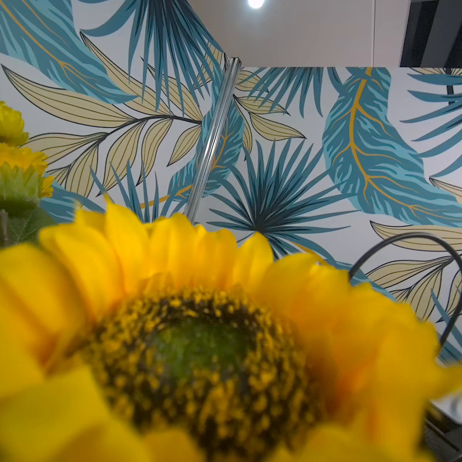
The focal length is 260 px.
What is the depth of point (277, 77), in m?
0.82
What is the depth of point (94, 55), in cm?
54.2
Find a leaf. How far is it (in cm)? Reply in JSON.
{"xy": [77, 108], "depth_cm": 54.5}
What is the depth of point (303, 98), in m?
0.77
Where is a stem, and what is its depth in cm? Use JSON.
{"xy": [2, 212], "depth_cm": 22.3}
